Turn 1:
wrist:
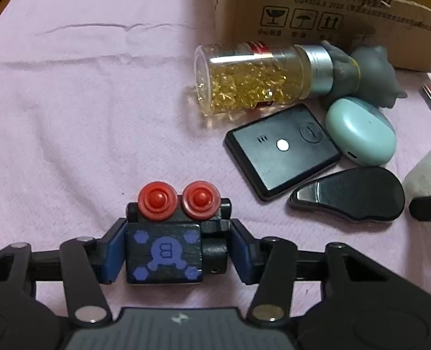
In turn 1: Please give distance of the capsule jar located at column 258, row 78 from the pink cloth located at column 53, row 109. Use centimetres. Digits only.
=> 14.5
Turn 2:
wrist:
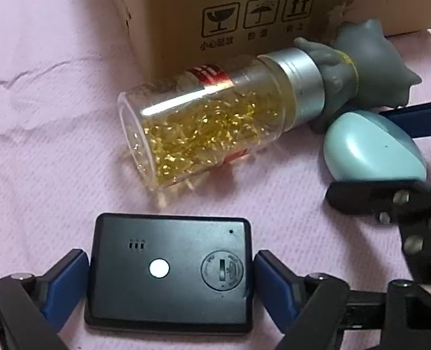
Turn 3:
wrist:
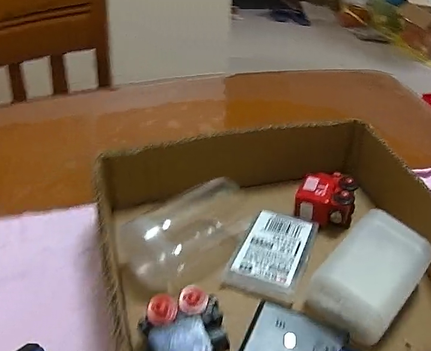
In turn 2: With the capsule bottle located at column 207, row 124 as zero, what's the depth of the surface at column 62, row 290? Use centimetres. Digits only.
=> -5.4
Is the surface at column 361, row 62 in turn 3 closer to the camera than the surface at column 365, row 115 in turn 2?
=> No.
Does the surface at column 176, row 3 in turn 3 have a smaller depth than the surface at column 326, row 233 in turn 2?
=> No.
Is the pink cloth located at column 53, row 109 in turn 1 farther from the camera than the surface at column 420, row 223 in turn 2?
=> Yes.
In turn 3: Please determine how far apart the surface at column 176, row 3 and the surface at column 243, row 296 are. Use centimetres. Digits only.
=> 193.5
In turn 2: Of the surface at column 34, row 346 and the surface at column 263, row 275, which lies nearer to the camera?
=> surface at column 34, row 346
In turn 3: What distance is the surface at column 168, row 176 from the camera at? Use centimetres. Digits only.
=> 38.9
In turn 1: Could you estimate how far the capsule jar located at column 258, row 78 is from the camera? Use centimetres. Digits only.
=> 18.5
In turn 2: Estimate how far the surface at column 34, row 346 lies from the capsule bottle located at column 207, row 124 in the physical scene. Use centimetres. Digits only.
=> 11.7
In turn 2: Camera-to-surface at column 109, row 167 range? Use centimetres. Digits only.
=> 18.2
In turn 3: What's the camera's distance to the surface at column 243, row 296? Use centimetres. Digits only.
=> 31.4
